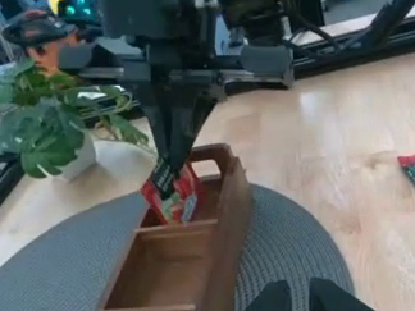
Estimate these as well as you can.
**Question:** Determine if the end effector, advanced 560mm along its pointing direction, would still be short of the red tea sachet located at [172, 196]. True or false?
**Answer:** false

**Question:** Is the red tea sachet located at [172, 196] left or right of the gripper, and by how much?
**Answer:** Approximately 8.2cm to the left.

